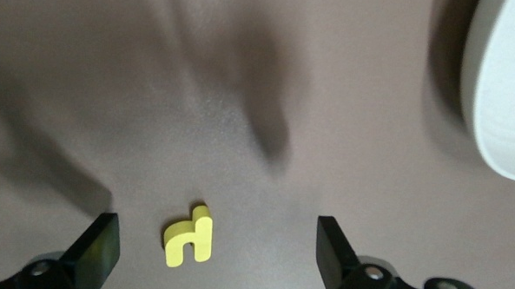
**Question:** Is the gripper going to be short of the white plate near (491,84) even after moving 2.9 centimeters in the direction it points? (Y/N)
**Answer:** N

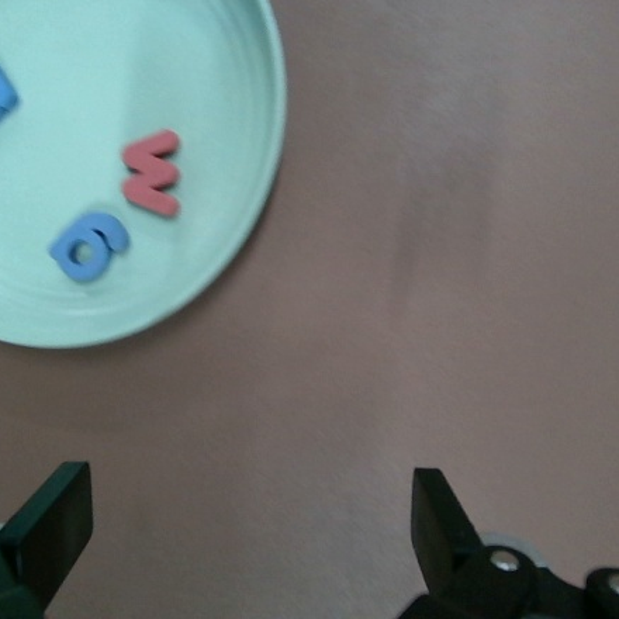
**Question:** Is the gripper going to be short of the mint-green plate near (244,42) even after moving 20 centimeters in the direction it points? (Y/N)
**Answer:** N

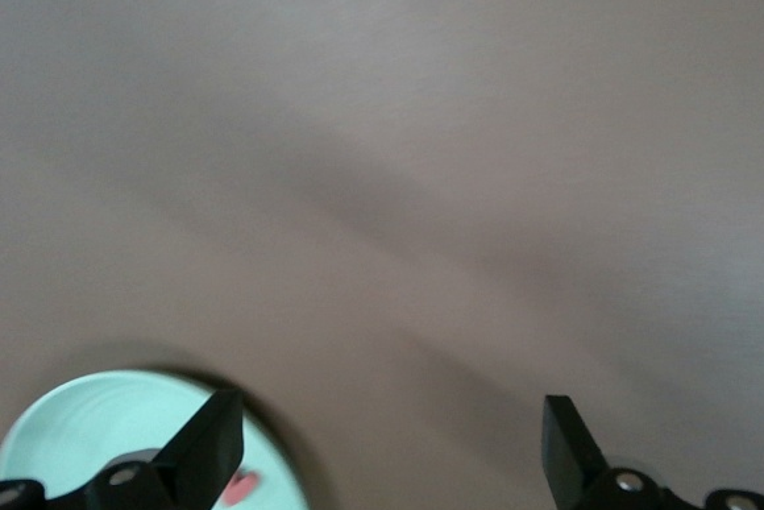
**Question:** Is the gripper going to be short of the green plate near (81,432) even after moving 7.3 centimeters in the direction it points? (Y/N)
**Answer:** Y

